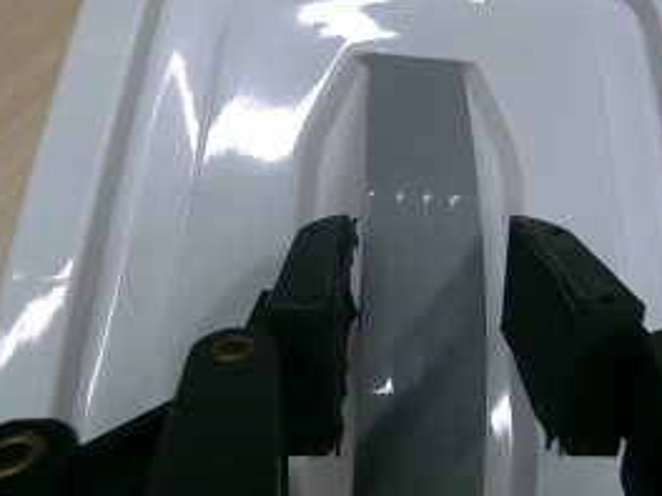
Looking at pixel <214, 379> and pixel <56, 41>, the camera sits closer to pixel <214, 379>.
Pixel <53, 392> sits 10 centimetres from the camera.
The direct distance between pixel <53, 392> and pixel <389, 351> works out to 6 centimetres.
Going straight from pixel <214, 379> to pixel <56, 41> covers 29 centimetres.
The camera's distance to pixel <11, 126> is greater than its distance to pixel <31, 387> by 18 centimetres.
